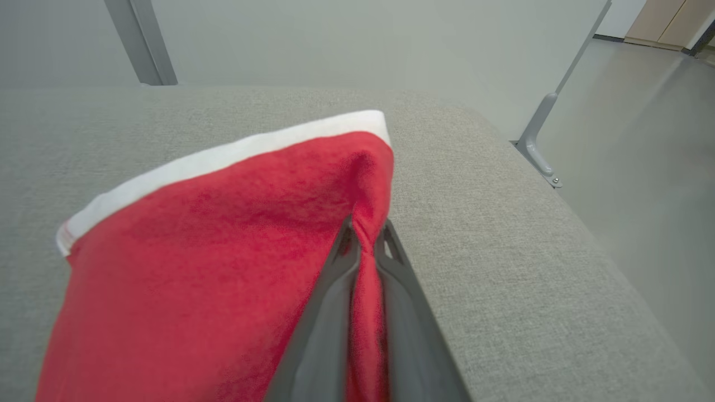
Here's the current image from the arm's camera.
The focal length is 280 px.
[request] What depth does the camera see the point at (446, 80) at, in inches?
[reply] 26.4 inches
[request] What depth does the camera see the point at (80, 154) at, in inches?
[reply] 8.2 inches
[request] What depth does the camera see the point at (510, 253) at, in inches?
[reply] 7.9 inches
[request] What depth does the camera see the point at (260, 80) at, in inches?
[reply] 23.5 inches
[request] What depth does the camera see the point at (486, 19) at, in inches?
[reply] 23.1 inches
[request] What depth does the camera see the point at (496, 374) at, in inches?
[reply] 5.6 inches
